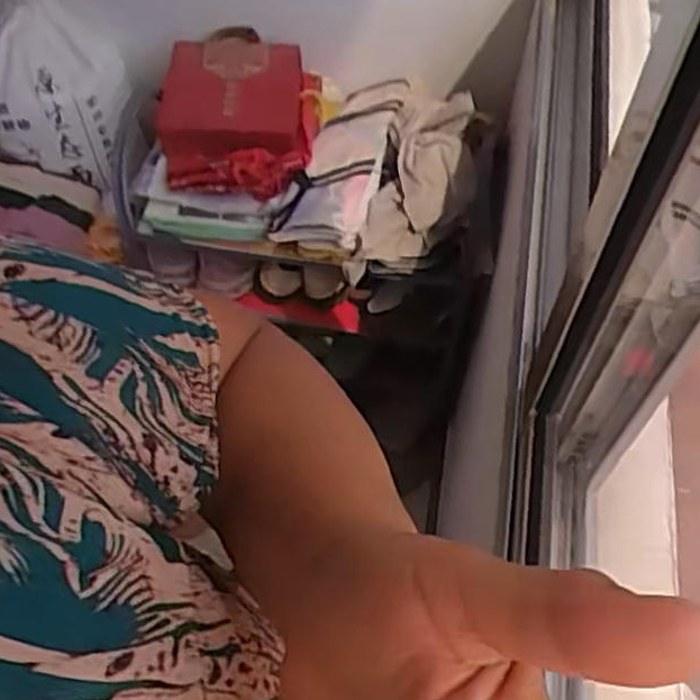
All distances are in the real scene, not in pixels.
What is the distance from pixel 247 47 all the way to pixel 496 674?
3.490 feet

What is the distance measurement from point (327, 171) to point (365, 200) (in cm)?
8.7

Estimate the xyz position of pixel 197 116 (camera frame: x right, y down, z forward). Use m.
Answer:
(-0.214, -0.328, 1.068)

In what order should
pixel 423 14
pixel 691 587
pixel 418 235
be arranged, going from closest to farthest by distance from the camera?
pixel 418 235, pixel 423 14, pixel 691 587

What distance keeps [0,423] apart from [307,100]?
959mm

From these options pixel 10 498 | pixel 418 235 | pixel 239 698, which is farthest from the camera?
pixel 418 235

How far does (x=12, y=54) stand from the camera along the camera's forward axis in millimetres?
1081

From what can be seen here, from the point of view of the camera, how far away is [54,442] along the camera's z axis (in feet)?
0.76

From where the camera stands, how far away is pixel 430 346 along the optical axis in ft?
3.55

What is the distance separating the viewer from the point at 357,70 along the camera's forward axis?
1.37 meters

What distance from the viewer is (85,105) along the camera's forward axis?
3.716ft

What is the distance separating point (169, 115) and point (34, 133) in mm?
218

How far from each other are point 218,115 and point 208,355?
2.697 feet

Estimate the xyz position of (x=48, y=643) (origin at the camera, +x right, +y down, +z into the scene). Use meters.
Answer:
(-0.086, 0.083, 0.221)

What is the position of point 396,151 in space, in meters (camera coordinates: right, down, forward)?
(0.060, -0.259, 0.988)

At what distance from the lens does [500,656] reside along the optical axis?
0.567 feet

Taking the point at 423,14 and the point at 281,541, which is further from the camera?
the point at 423,14

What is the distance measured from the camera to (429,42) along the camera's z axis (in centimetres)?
125.5

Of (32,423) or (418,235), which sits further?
(418,235)

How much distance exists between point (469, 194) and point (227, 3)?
65.4 centimetres

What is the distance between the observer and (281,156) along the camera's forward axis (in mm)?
1019

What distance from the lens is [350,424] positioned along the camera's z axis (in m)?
0.32
